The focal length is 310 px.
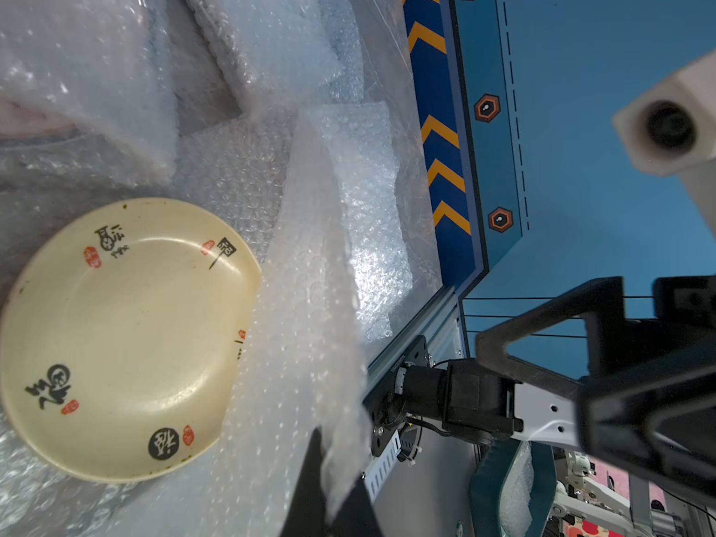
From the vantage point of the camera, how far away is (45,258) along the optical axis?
140mm

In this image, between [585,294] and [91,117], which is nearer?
[91,117]

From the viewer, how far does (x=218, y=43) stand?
0.213 m

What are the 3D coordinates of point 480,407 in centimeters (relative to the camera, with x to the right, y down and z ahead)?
(13.7, 14.8, 37.1)

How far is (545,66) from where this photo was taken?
0.544 metres

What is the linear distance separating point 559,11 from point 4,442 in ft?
2.509

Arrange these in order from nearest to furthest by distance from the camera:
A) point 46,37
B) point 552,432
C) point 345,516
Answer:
1. point 345,516
2. point 46,37
3. point 552,432

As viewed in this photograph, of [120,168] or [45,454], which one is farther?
[120,168]

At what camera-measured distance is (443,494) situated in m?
0.581

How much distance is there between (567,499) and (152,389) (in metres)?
1.417

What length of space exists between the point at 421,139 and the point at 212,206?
1.558 ft

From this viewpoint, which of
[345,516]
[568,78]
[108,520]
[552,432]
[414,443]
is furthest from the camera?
[568,78]

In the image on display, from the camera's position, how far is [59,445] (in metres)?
0.145

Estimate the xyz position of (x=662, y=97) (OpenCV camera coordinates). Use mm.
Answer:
(120, -64, 135)

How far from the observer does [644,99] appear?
141 mm

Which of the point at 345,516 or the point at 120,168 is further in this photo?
the point at 120,168

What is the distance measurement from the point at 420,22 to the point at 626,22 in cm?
31.6

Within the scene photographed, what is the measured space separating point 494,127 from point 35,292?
0.663 meters

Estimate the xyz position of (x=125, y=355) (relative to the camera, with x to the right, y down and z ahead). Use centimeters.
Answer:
(-13.8, 4.8, 17.5)

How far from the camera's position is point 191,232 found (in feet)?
0.692

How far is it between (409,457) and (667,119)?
0.464 metres

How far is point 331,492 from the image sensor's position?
0.067 m

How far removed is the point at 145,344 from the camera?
18.4 centimetres
